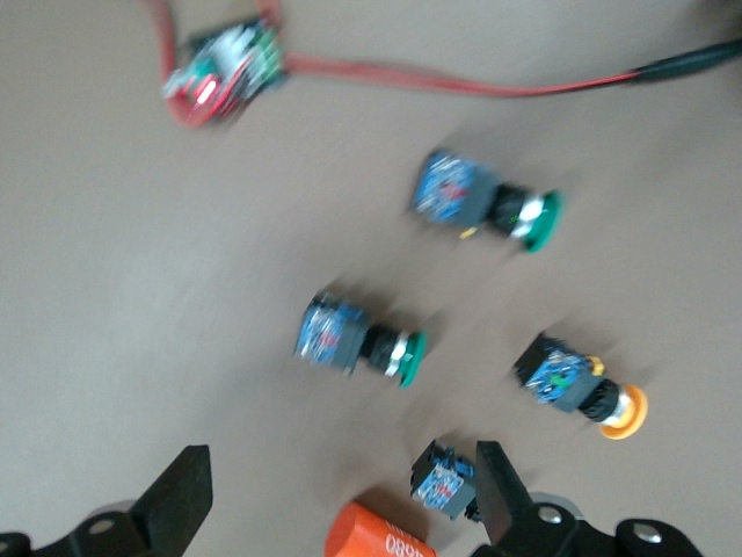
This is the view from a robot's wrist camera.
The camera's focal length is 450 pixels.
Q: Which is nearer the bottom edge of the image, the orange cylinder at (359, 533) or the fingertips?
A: The orange cylinder at (359, 533) is closer to the bottom edge than the fingertips.
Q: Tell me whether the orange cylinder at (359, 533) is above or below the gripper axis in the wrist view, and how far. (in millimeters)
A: That's 134 mm down, gripper frame.
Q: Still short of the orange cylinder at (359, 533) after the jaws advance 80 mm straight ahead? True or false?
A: true
